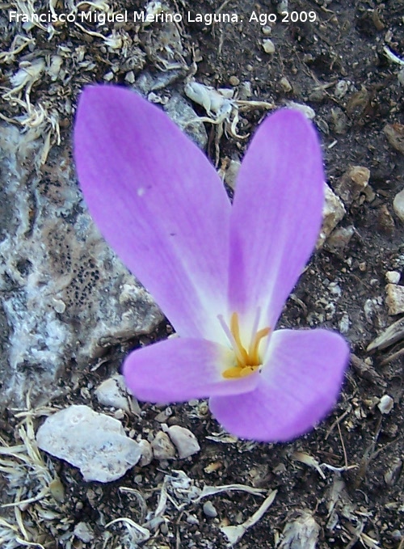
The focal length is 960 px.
1. Please give distance of the small pebble at pixel (113, 393) from the flower petal at pixel (154, 204). Use inches. Reply in plain English.
Estimated: 2.0 inches.
2. depth check: the crocus flower at pixel (215, 260) vs the small pebble at pixel (113, 393), which is farther
Reply in plain English.
the small pebble
3. Judging from the image, how far is the crocus flower at pixel (215, 260) from pixel (19, 151), in inches? Reply in plain English.
About 2.4 inches.
4. Is the flower petal at pixel (154, 204) or is pixel (333, 97) the farther one from the camera? Reply in plain English.
Pixel (333, 97) is further away.
5. Not the pixel distance, the real one: how far is the white stone at pixel (89, 443) from pixel (113, 263), in inches? Reply in plain English.
roughly 1.3 inches
6. What's the camera depth reading for the white stone at pixel (89, 443), in inches? Reply in plain English.
About 6.5 inches from the camera.
7. If I drew a straight line from pixel (333, 97) to pixel (63, 213), how long would it be, in inches? Reply in plain English.
Roughly 2.3 inches in a straight line.
